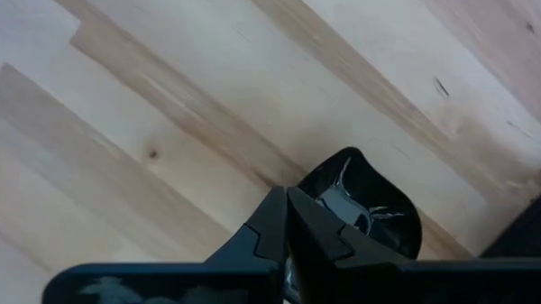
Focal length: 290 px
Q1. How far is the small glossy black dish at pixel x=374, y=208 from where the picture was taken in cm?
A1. It's roughly 15.4 cm from the lens.

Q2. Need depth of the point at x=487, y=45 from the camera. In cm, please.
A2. I'd say 16.7 cm.

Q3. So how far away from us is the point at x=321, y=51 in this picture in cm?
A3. Depth: 16.3 cm.

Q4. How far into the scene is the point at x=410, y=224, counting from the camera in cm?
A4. Around 15.6 cm.

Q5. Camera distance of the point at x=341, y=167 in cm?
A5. Estimated at 15.2 cm.

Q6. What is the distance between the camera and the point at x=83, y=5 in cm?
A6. It's roughly 15.4 cm from the lens.

